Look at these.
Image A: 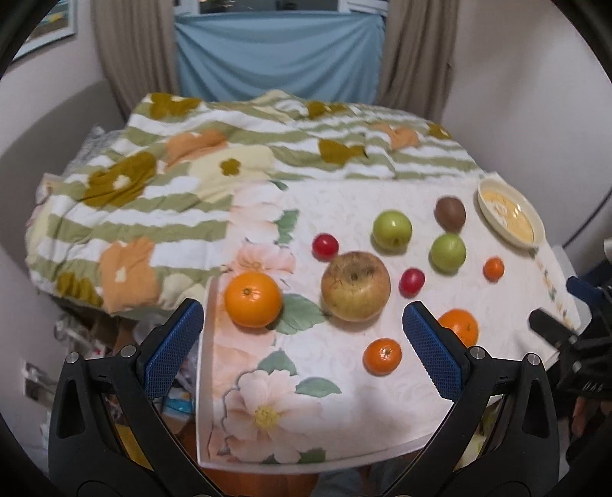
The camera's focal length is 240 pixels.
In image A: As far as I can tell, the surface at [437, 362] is 7.2 cm from the camera.
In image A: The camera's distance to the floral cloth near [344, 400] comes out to 18.3 cm.
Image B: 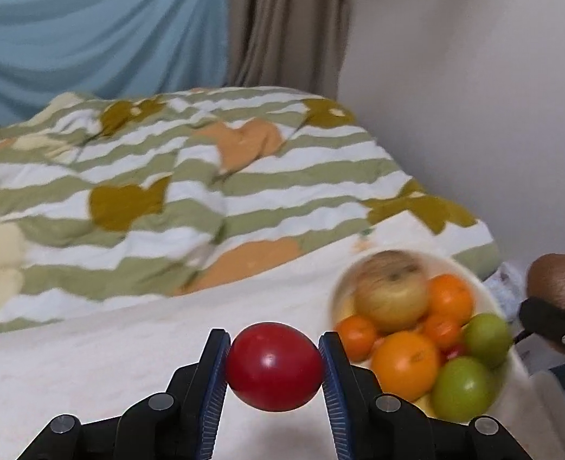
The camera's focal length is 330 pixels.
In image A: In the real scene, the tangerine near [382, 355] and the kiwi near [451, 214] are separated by 24.7 cm, point to point.
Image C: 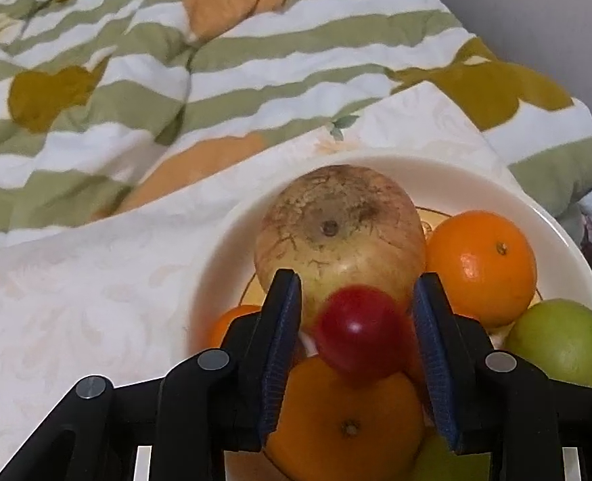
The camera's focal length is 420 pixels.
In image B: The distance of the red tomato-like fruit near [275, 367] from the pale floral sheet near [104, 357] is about 22.5 cm.
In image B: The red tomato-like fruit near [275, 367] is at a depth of 9.6 cm.
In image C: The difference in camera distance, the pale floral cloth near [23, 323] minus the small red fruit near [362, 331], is 8.8 cm.
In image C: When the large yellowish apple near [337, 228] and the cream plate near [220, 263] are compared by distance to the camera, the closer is the large yellowish apple.
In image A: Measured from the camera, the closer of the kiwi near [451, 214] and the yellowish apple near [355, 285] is the yellowish apple.
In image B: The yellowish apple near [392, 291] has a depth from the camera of 25.8 cm.
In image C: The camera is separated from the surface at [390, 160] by 20.9 cm.
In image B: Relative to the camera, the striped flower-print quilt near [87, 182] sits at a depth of 62.2 cm.
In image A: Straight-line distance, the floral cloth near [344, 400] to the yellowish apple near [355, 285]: 11.7 cm.
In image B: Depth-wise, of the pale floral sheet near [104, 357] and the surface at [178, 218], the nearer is the pale floral sheet near [104, 357].
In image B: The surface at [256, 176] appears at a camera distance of 77.7 cm.
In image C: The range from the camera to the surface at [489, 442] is 6.7 cm.
